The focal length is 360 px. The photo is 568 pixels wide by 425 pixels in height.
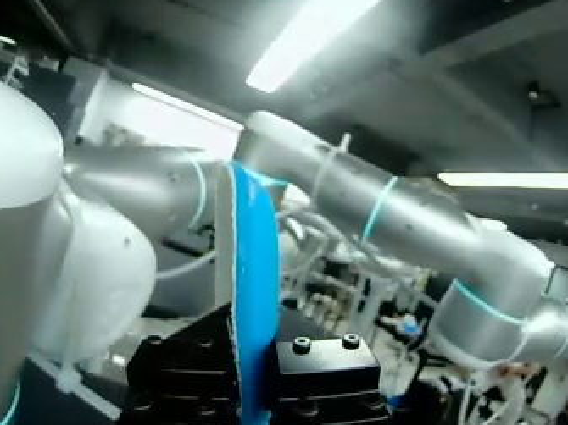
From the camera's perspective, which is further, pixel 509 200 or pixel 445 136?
pixel 509 200

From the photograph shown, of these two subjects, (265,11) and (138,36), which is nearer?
(265,11)

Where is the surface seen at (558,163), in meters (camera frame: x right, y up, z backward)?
(2.981, 0.435, -3.004)

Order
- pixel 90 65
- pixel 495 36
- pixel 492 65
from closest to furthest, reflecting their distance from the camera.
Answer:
pixel 495 36 → pixel 492 65 → pixel 90 65

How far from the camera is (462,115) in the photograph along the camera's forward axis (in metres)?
3.247

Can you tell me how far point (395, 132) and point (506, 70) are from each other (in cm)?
185.5

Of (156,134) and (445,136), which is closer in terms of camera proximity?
(445,136)

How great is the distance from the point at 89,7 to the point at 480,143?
4.826 meters

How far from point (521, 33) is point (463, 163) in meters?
2.935

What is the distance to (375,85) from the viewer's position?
3.276m

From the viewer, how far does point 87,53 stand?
12.990 ft

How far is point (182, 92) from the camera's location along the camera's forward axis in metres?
4.315

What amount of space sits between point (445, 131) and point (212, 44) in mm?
2802

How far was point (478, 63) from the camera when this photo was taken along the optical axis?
2.579 meters

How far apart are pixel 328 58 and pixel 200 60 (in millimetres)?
1828

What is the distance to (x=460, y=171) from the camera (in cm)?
440.0

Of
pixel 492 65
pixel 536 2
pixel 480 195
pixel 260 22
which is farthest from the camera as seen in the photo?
pixel 480 195

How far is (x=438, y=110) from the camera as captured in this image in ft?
10.949

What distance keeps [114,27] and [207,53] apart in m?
1.381

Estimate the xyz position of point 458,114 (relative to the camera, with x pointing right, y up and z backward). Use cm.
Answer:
(179.6, 95.1, -324.5)

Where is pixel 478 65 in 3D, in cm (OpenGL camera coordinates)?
(172.7, 122.3, -259.4)

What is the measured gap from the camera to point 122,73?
428.0cm

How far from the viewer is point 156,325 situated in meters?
1.250
